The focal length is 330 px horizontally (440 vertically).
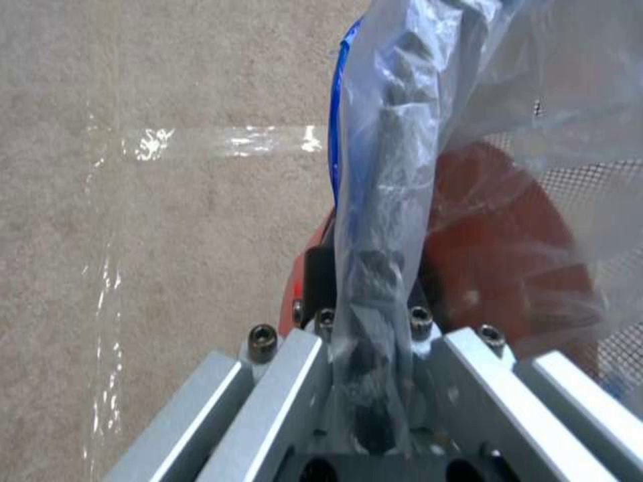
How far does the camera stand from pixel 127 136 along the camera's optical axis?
0.48 meters

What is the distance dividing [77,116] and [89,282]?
0.636 feet

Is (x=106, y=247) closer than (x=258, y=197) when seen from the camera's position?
Yes

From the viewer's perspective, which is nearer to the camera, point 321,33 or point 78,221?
point 78,221

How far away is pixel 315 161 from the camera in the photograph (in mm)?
555

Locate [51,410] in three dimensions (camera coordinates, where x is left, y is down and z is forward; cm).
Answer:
(29.6, 13.8, 35.4)

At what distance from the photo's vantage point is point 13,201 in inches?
15.99

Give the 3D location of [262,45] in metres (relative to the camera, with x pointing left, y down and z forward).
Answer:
(0.110, -0.270, 0.602)

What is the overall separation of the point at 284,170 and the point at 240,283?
0.16 metres

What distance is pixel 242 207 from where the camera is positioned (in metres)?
0.49

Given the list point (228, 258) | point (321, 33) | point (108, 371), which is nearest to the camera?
point (108, 371)

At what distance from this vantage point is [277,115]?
563 mm

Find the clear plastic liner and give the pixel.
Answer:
[382, 201]

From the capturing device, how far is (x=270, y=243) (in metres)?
0.49

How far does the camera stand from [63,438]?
1.147 ft

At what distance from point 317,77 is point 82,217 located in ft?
1.37

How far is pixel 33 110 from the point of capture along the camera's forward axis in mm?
448

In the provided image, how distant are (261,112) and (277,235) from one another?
0.569ft
